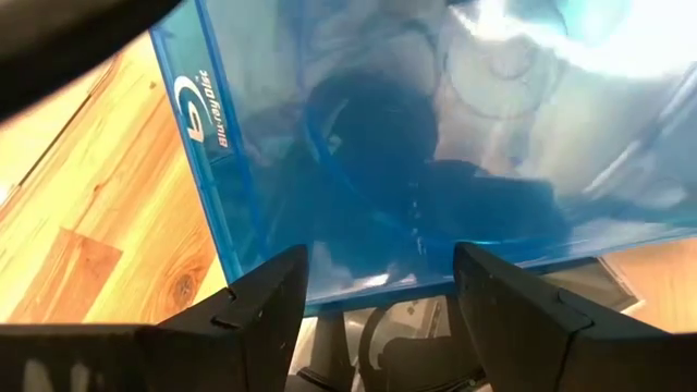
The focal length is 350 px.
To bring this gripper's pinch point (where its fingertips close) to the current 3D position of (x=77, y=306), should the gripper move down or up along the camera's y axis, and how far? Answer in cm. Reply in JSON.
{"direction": "down", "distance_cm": 2.7}

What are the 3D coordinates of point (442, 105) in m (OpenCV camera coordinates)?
(0.031, -0.032, 0.119)

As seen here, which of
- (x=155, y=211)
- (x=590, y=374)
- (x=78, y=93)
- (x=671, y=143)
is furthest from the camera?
(x=78, y=93)

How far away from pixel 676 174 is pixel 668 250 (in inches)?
1.28

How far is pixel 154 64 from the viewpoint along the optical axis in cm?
21.3

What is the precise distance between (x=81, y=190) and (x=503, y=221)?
20.0 centimetres

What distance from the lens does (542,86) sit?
119 millimetres

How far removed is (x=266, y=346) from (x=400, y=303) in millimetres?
66

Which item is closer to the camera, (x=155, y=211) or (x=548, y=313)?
(x=548, y=313)

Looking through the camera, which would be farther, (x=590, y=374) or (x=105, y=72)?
(x=105, y=72)

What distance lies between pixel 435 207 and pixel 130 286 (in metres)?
0.134

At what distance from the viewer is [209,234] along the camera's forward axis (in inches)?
6.24

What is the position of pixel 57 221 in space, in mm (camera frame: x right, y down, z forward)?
(-146, 11, 173)

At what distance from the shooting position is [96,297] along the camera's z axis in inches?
6.01

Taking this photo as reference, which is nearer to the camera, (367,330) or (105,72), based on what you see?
(367,330)

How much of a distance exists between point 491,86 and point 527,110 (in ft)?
0.049

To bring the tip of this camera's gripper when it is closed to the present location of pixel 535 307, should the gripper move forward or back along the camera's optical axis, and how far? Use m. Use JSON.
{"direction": "back", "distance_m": 0.044}

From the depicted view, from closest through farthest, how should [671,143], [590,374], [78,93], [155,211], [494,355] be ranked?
[590,374]
[494,355]
[671,143]
[155,211]
[78,93]

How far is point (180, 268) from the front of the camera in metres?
0.153

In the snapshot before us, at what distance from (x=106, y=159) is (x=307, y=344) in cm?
14.8

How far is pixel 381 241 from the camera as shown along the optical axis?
0.401 feet

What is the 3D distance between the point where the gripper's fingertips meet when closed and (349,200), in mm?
25

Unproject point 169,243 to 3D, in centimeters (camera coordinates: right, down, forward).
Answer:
(-8.3, 2.0, 15.9)

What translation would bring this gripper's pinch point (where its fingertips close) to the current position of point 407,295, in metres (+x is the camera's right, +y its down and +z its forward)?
(0.010, 0.015, 0.016)

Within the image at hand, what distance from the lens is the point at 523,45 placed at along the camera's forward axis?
0.116 m

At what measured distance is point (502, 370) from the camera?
0.079 m

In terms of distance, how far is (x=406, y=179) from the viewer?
4.76 inches
